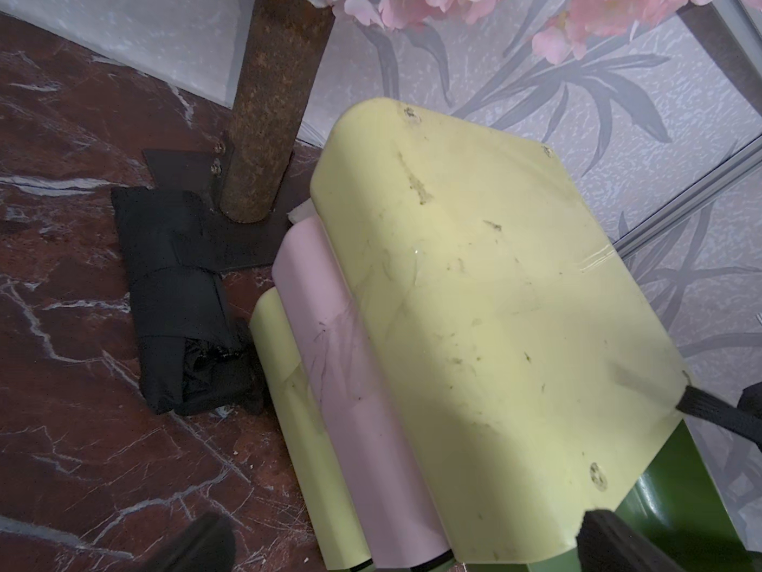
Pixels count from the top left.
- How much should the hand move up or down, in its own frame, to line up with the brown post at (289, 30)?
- Up 0.141 metres.
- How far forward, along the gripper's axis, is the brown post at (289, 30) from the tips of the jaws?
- Approx. 0.235 metres.
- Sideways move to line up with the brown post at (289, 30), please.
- Left 0.076 metres.
